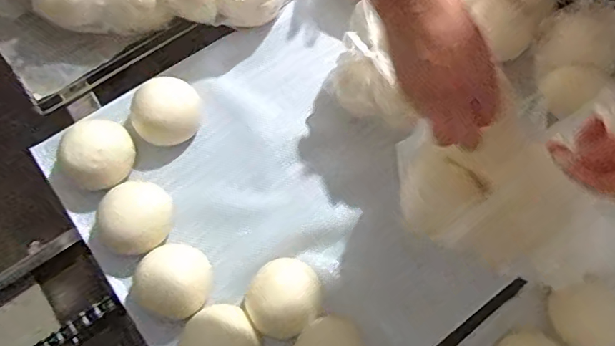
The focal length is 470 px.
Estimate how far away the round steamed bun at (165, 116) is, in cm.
62.5
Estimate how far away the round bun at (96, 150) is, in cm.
60.0
